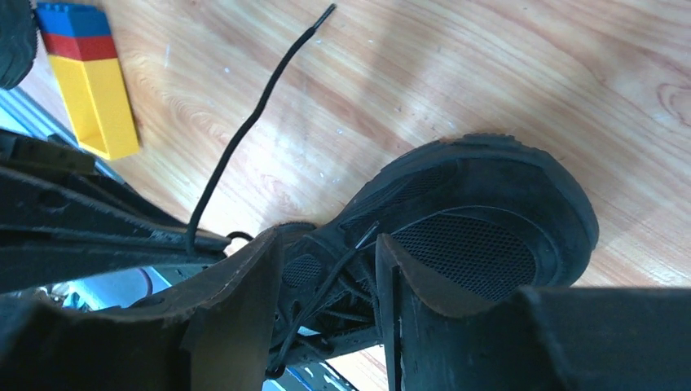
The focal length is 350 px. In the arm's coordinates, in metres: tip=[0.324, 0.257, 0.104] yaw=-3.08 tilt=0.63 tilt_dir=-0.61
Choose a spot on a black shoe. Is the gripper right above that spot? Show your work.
Black shoe: pixel (18, 24)
Going straight down, the gripper lands at: (381, 184)
Offset right in the picture ≈ -0.347 m
Offset up in the picture ≈ 0.076 m
Picture right, in the arm's axes = (cos(yaw), sin(yaw)) = (cos(-3.08), sin(-3.08)) = (-0.998, -0.062)
Picture up, in the arm's axes = (-sin(yaw), cos(yaw)) = (0.062, -0.998)
Move = offset right · picture right + offset up · picture up = -0.347 · (-0.998, -0.062) + 0.076 · (0.062, -0.998) = (0.351, -0.054) m
New position = tip + move = (0.324, 0.257) + (0.351, -0.054) = (0.675, 0.203) m
Length of the move = √(0.351² + (-0.054)²) = 0.355 m
Lined up (within 0.02 m)? 0.355 ≥ 0.02, so no
